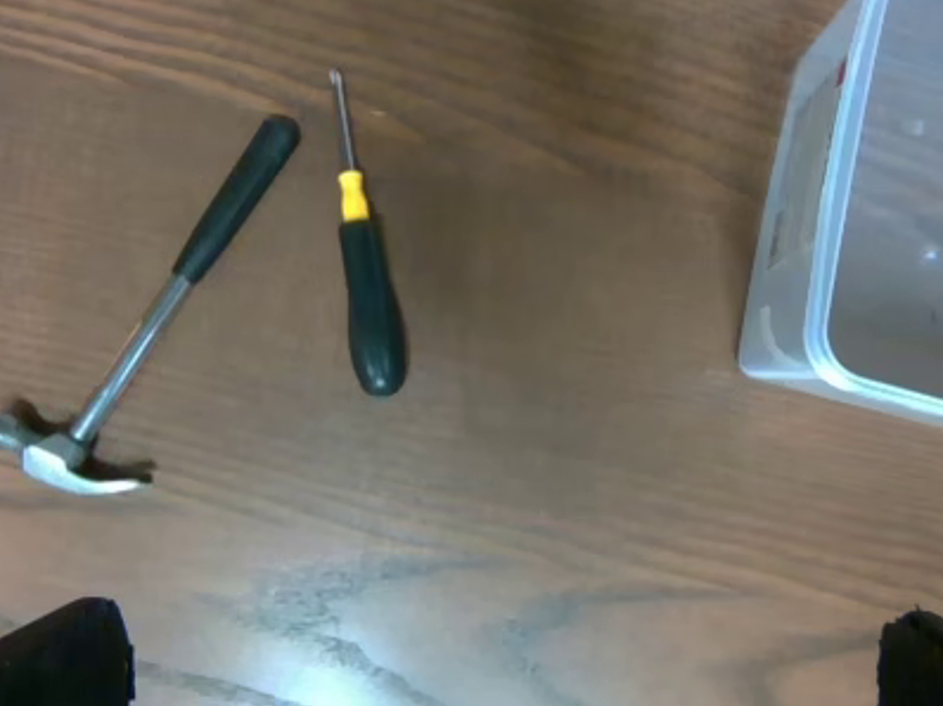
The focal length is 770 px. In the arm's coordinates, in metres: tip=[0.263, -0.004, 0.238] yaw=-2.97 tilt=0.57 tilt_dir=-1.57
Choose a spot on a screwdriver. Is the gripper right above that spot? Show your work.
Screwdriver: at (377, 339)
Spot straight below the gripper: (441, 507)
Offset right in the image: about -0.029 m
Offset up in the image: about 0.072 m
Image right, in the arm's axes = (cos(yaw), sin(yaw)) = (cos(-2.97), sin(-2.97)) = (-0.985, -0.171)
Image up, in the arm's axes = (-sin(yaw), cos(yaw)) = (0.171, -0.985)
Move = offset right * image right + offset up * image up = -0.029 * (-0.985, -0.171) + 0.072 * (0.171, -0.985) = (0.041, -0.066) m
Target = tip + move = (0.263, -0.004) + (0.041, -0.066) = (0.304, -0.070) m
Length of the move = sqrt(0.041^2 + (-0.066)^2) = 0.078 m
Lined up (within 0.02 m)? 0.078 >= 0.02, so no
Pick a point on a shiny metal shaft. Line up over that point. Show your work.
Shiny metal shaft: at (88, 422)
Spot straight below the gripper: (441, 507)
Offset right in the image: about -0.150 m
Offset up in the image: about 0.035 m
Image right, in the arm's axes = (cos(yaw), sin(yaw)) = (cos(-2.97), sin(-2.97)) = (-0.985, -0.171)
Image up, in the arm's axes = (-sin(yaw), cos(yaw)) = (0.171, -0.985)
Move = offset right * image right + offset up * image up = -0.150 * (-0.985, -0.171) + 0.035 * (0.171, -0.985) = (0.154, -0.009) m
Target = tip + move = (0.263, -0.004) + (0.154, -0.009) = (0.417, -0.013) m
Length of the move = sqrt(0.154^2 + (-0.009)^2) = 0.154 m
Already lined up (within 0.02 m)? 0.154 >= 0.02, so no
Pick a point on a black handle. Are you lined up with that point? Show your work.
Black handle: at (278, 136)
Spot straight below the gripper: (441, 507)
Offset right in the image: about -0.076 m
Offset up in the image: about 0.162 m
Image right, in the arm's axes = (cos(yaw), sin(yaw)) = (cos(-2.97), sin(-2.97)) = (-0.985, -0.171)
Image up, in the arm's axes = (-sin(yaw), cos(yaw)) = (0.171, -0.985)
Move = offset right * image right + offset up * image up = -0.076 * (-0.985, -0.171) + 0.162 * (0.171, -0.985) = (0.103, -0.147) m
Target = tip + move = (0.263, -0.004) + (0.103, -0.147) = (0.366, -0.151) m
Length of the move = sqrt(0.103^2 + (-0.147)^2) = 0.179 m
Lined up (within 0.02 m)? 0.179 >= 0.02, so no
